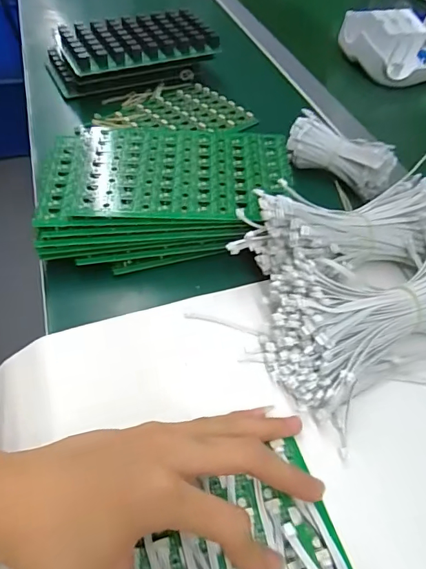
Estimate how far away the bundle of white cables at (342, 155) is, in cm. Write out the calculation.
Endpoints: (289, 134), (390, 179)
True size ≈ 11.0 cm
Size in pixels = √((390 − 289)² + (179 − 134)²) = 111 px
Focal length ≈ 440 px
Depth = focal length × true size / size in pixels = 440 × 11.0 / 111 = 43.6 cm
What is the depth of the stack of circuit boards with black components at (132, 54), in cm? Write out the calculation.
Endpoints: (46, 65), (219, 43)
True size ≈ 22.8 cm
Size in pixels = √((219 − 46)² + (65 − 43)²) = 174 px
Depth = focal length × true size / size in pixels = 440 × 22.8 / 174 = 57.7 cm
